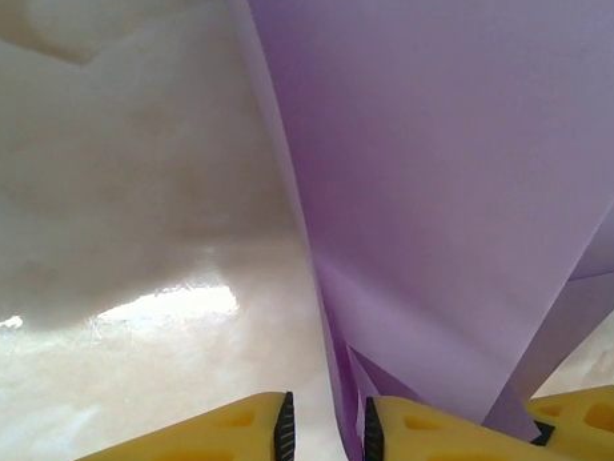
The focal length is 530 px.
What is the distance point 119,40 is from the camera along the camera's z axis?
9.2 centimetres

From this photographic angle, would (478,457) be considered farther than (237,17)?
No

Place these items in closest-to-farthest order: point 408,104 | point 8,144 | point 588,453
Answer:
point 8,144 < point 408,104 < point 588,453

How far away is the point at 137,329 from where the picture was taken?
114mm

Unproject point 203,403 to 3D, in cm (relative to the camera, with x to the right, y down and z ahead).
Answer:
(-2.5, 4.2, 12.8)

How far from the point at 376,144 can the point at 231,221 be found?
36 millimetres

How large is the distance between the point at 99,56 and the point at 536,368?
167mm

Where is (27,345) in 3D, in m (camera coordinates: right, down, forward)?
(-0.055, 0.023, 0.105)

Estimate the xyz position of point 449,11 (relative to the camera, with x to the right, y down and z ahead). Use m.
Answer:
(0.029, -0.045, 0.105)

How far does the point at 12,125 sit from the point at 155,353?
55 mm

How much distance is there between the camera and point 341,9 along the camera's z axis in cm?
10.2

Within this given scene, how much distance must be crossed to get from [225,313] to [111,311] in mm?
25

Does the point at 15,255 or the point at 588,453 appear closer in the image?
the point at 15,255

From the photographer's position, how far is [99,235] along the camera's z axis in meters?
0.103

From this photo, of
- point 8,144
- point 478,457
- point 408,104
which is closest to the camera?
point 478,457

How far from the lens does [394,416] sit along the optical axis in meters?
0.080

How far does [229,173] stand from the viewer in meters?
0.110

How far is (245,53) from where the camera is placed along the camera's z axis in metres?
0.102

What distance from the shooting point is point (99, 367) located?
0.113m

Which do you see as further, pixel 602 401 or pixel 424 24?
pixel 602 401

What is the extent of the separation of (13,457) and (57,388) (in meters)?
0.018

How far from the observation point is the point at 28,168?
93 mm
